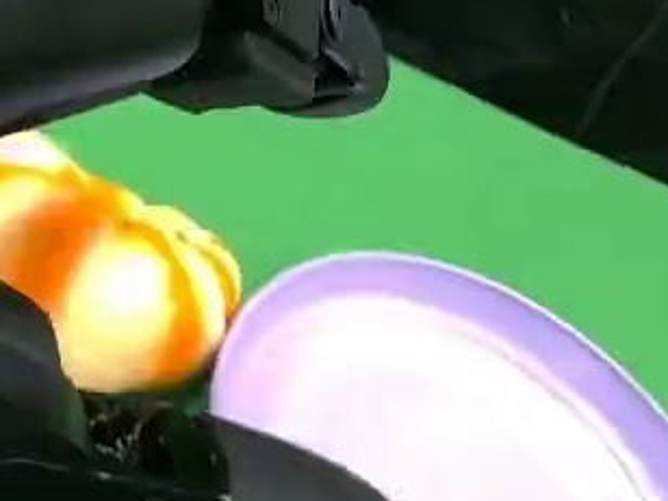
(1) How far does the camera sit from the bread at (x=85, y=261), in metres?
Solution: 0.227 metres
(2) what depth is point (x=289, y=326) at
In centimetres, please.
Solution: 30.3 centimetres
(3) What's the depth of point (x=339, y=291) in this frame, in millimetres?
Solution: 324 millimetres
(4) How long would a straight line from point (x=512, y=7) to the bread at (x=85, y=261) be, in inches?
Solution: 28.3 inches
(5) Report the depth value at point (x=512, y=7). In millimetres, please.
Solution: 862 millimetres
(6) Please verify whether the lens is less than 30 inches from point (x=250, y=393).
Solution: yes
